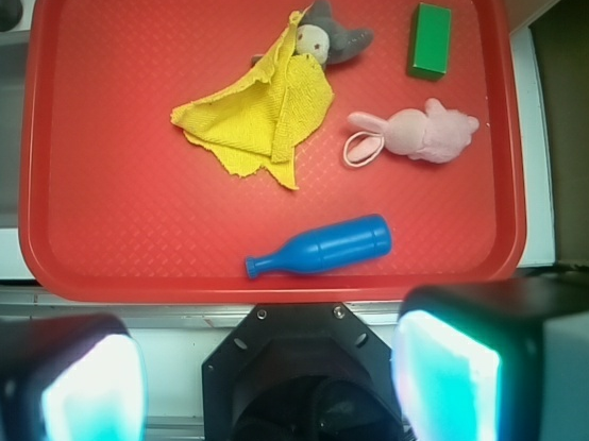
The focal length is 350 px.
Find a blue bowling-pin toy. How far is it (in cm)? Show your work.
Pixel: (321, 247)
Edge pixels: (247, 269), (390, 232)
Apparent size = √((390 - 247)² + (269 - 232)²) = 148 px
Actual size ≈ 10.8 cm
Distance = focal length · actual size / apparent size = 350 · 10.8 / 148 = 25.5 cm
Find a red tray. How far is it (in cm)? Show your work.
Pixel: (56, 166)
Edge pixels: (23, 128), (517, 128)
Apparent size = 517 - 23 = 494 px
Actual size ≈ 40.3 cm
Distance = focal length · actual size / apparent size = 350 · 40.3 / 494 = 28.6 cm
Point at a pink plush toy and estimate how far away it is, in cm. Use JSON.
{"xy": [417, 132], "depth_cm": 25.5}
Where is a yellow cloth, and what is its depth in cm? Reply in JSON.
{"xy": [263, 113], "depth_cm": 27.2}
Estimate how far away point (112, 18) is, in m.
0.288
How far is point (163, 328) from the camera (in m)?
0.279
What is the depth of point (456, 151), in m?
0.259
